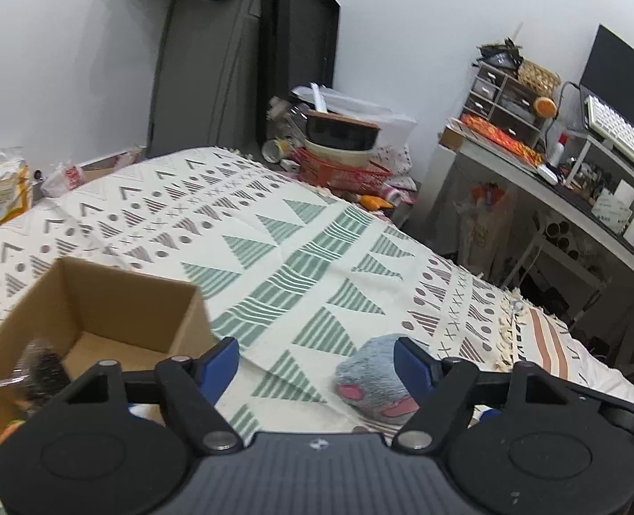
the surface at column 103, row 147 vs the surface at column 41, row 324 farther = the surface at column 103, row 147
the surface at column 345, row 178 vs the surface at column 535, row 178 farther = the surface at column 345, row 178
the surface at column 480, row 59 vs the surface at column 363, row 333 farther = the surface at column 480, row 59
